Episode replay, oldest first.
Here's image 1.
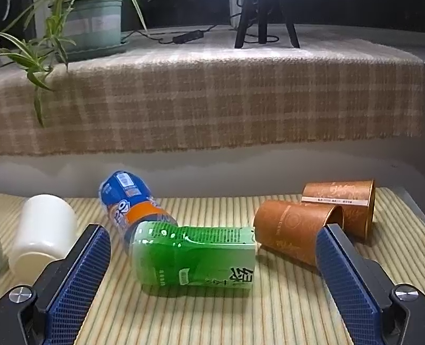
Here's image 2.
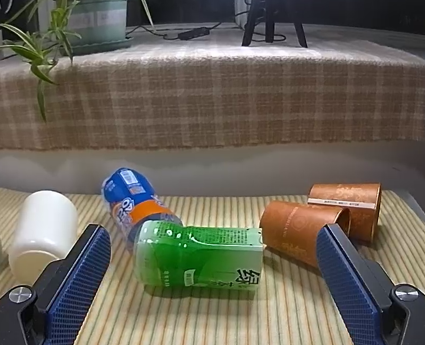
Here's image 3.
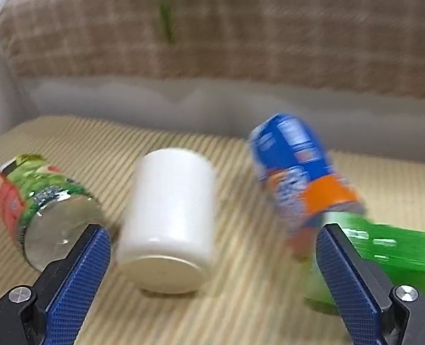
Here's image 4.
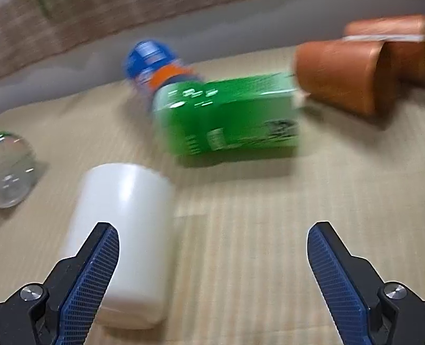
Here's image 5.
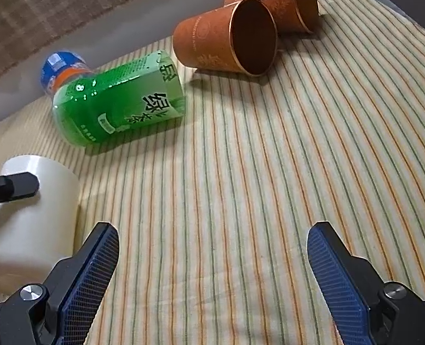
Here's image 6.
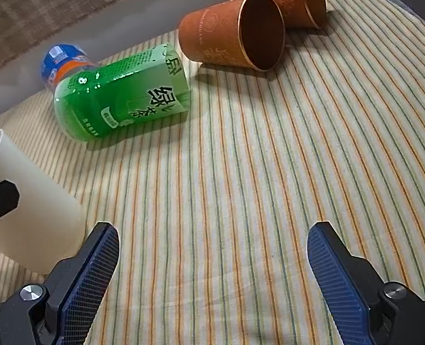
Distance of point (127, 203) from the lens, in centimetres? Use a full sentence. Point (127, 203) sits 24.6 centimetres from the camera.
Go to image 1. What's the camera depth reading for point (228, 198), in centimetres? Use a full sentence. The camera sees point (228, 198) at a depth of 47.0 centimetres.
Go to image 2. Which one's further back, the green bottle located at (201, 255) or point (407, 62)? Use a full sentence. Between the green bottle located at (201, 255) and point (407, 62), the greater distance from the camera belongs to point (407, 62).
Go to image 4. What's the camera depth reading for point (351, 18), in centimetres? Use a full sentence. In camera coordinates, point (351, 18) has a depth of 37.8 centimetres.
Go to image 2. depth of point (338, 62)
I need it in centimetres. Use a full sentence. The distance between the lens and point (338, 62) is 40.9 centimetres.
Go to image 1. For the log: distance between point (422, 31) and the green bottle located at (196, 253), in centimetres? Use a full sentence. distance from point (422, 31) to the green bottle located at (196, 253) is roughly 140.1 centimetres
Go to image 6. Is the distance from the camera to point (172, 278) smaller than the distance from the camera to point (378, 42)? Yes.
